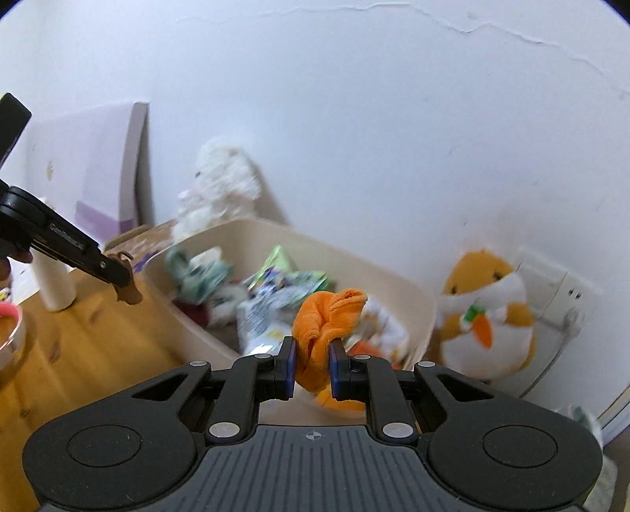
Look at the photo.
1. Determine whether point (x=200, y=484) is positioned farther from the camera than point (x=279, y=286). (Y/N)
N.
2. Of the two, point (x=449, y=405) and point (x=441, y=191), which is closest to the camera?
Point (x=449, y=405).
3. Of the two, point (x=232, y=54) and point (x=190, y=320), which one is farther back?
Point (x=232, y=54).
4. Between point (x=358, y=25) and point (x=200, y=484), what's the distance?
Approximately 470 millimetres.
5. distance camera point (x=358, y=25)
Approximately 295 millimetres.
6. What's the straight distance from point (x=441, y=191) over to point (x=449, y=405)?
Approximately 361 millimetres.
